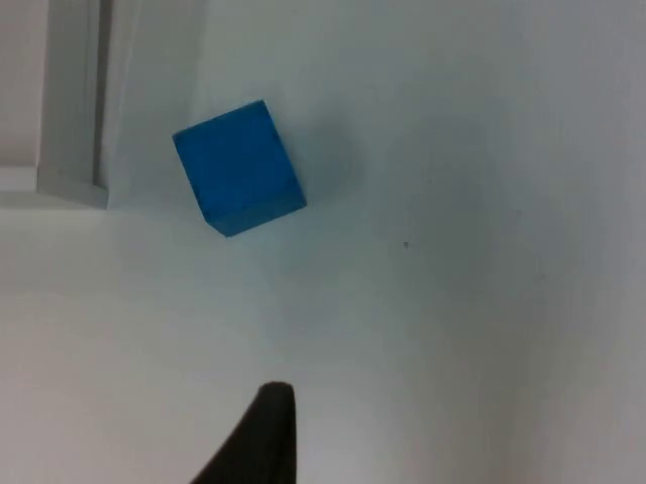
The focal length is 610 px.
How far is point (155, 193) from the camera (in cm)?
35.5
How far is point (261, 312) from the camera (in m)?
0.339
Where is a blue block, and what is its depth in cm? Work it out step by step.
Pixel: (240, 175)
Opposite edges: (218, 117), (260, 223)
Apparent size = √((260 − 218)² + (223 − 117)²) = 114 px
Physical size ≈ 6.0 cm
Distance = focal length × physical size / apparent size = 610 × 6.0 / 114 = 32.1 cm
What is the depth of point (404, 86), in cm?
35.7
